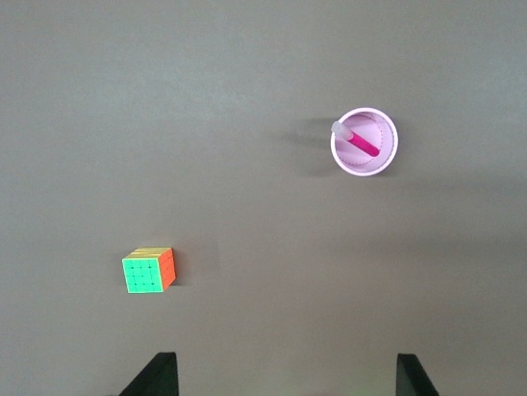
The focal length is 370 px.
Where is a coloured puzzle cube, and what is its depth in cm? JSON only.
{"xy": [148, 265], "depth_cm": 59.3}
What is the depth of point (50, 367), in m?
0.715
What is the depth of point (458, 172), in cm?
59.8
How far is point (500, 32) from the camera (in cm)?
54.1
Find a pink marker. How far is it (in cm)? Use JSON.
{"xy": [340, 130], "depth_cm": 49.3}
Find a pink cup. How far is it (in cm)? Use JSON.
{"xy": [368, 122], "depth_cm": 57.1}
